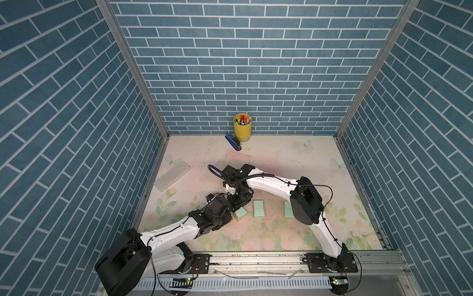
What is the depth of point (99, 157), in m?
0.701
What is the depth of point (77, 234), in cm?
60.7
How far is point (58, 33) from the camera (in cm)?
54.6
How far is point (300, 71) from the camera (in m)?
0.934
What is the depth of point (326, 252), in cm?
65.6
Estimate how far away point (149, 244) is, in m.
0.450
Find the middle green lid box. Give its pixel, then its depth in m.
(259, 206), 0.892 m
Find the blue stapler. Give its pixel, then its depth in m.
(232, 140), 1.150 m
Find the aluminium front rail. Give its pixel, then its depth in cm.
(230, 274), 73.2 cm
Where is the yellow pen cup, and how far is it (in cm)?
(243, 133), 114.5 cm
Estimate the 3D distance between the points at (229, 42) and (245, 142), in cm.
56.1
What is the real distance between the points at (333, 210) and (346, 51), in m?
0.777
